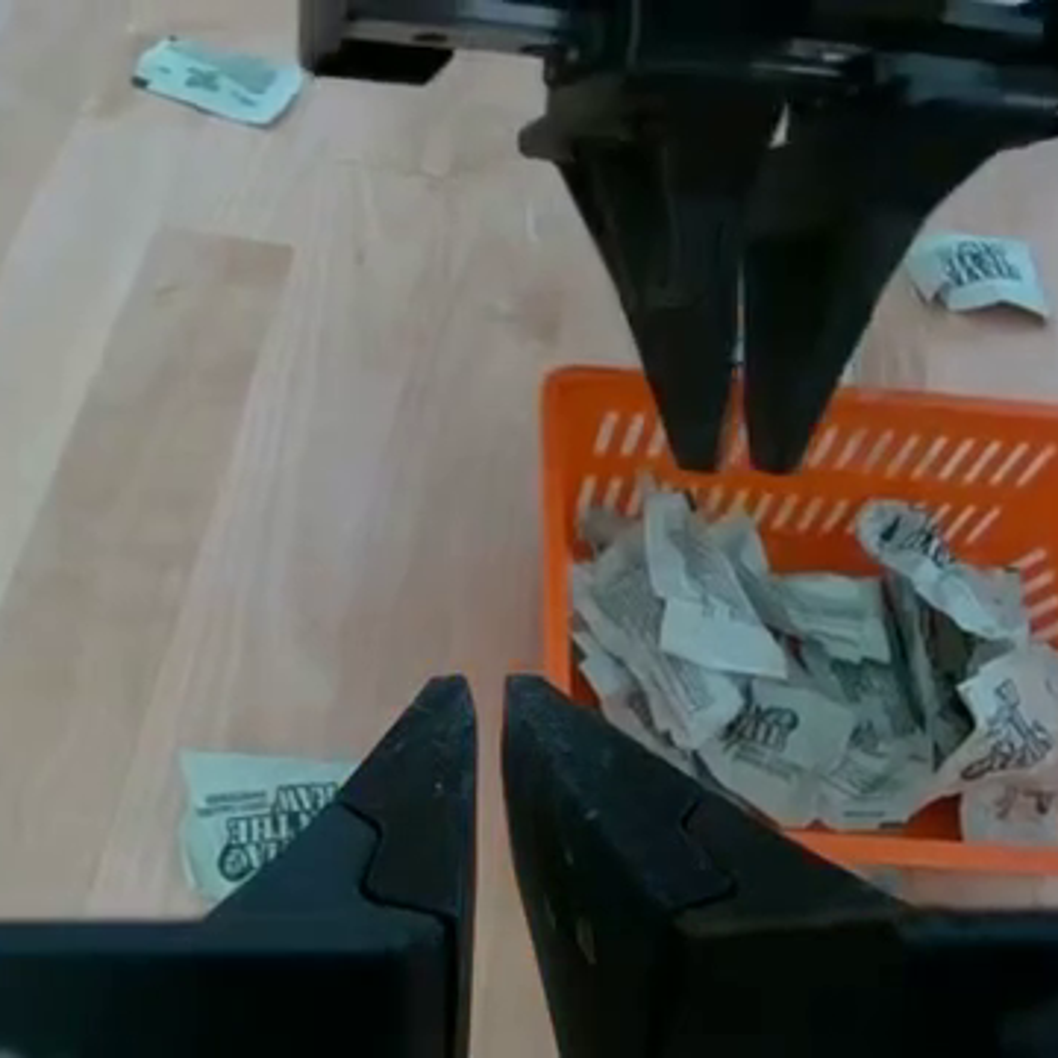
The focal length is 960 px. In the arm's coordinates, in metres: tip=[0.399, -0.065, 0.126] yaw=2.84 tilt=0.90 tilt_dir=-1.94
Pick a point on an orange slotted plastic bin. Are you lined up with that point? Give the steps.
Orange slotted plastic bin: at (1047, 483)
Where the gripper would land, going straight down: (389, 912)
Offset right in the image ~ 0.168 m
Offset up in the image ~ 0.100 m
Image right, in the arm's axes = (cos(yaw), sin(yaw)) = (cos(2.84), sin(2.84)) = (-0.955, 0.297)
Image up, in the arm's axes = (-sin(yaw), cos(yaw)) = (-0.297, -0.955)
Move = offset right * image right + offset up * image up = 0.168 * (-0.955, 0.297) + 0.100 * (-0.297, -0.955) = (-0.190, -0.046) m
Goal = tip + move = (0.399, -0.065) + (-0.190, -0.046) = (0.209, -0.111) m
Distance to move = sqrt((-0.190)**2 + (-0.046)**2) = 0.195 m
Lined up (within 0.02 m)? 0.195 >= 0.02, so no
